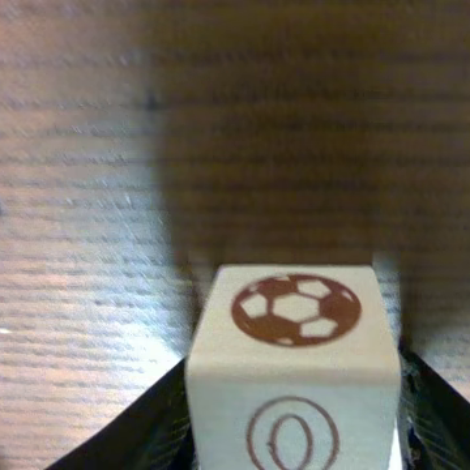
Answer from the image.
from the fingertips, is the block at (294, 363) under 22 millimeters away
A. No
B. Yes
A. No
